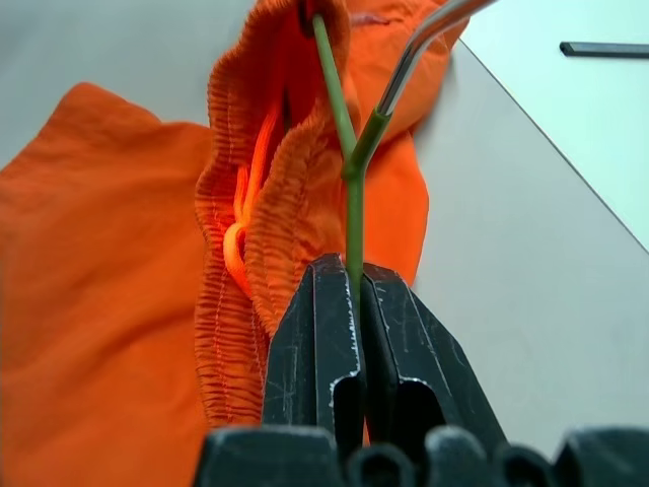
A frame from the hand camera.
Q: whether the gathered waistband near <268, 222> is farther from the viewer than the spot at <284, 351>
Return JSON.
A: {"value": true}
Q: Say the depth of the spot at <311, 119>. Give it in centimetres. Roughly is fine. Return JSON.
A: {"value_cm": 13}
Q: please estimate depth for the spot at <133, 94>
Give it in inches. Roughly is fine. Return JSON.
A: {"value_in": 11}
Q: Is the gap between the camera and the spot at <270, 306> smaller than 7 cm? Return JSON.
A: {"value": false}
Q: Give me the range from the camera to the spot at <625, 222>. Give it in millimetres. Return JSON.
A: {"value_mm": 287}
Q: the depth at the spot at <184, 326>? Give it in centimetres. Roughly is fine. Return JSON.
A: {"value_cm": 19}
